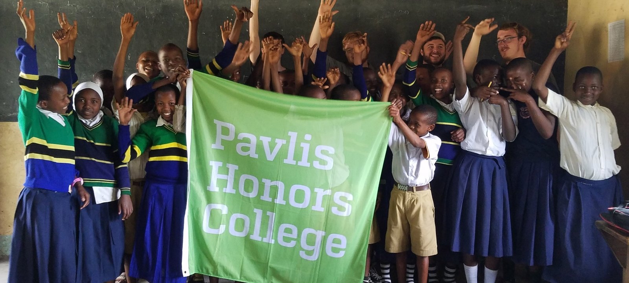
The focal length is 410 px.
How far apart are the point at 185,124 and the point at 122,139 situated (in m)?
0.37

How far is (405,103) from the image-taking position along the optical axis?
2973 millimetres

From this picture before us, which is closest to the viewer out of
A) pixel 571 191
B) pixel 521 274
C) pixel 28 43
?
pixel 28 43

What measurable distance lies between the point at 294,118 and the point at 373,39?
151cm

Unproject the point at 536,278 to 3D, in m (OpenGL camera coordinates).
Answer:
(1.69, -1.05, -3.16)

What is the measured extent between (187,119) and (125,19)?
0.94 m

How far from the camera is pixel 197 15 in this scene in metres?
2.91

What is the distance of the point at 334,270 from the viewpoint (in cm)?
255

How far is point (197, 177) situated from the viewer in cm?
249

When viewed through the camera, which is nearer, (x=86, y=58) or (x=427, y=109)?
(x=427, y=109)

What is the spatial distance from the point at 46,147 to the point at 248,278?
138cm

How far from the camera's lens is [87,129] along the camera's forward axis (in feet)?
8.21

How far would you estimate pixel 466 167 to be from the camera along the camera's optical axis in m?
2.80

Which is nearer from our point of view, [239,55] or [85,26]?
[239,55]

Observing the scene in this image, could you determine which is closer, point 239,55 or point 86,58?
point 239,55

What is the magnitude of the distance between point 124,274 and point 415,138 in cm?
239

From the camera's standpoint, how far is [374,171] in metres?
2.56

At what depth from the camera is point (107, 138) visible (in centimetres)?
255

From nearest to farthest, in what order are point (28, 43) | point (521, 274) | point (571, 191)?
1. point (28, 43)
2. point (571, 191)
3. point (521, 274)

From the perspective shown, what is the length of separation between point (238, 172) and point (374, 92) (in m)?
1.23

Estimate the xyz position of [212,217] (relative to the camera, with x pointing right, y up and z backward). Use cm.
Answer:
(-62, -46, -252)

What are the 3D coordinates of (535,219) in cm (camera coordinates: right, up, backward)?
(150, -53, -282)

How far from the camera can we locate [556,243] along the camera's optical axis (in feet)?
9.23
